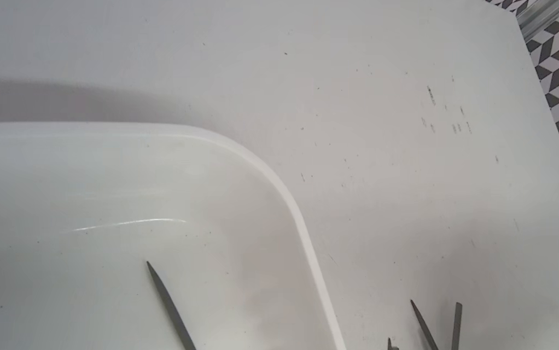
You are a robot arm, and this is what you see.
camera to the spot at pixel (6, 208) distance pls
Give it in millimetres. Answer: 162mm.
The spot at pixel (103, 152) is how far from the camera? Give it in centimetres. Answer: 16.1cm.
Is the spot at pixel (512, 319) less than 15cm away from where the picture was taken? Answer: Nope.
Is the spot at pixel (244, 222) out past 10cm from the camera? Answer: Yep.
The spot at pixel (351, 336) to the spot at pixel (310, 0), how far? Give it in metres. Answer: 0.299m.
